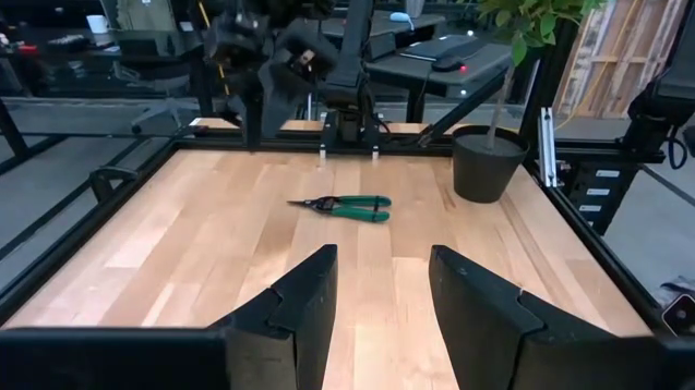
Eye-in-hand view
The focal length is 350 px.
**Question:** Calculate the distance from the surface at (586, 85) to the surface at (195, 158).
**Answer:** 388.5 centimeters

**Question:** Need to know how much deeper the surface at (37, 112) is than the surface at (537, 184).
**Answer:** 249.1 centimeters

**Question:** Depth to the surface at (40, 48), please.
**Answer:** 176.9 centimeters

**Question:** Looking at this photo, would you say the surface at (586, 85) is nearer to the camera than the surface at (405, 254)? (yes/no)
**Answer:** No

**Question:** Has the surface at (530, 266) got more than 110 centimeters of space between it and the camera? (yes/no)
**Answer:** No

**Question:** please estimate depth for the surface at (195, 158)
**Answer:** 71.4 centimeters

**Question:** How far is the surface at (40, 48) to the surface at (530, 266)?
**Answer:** 235.5 centimeters

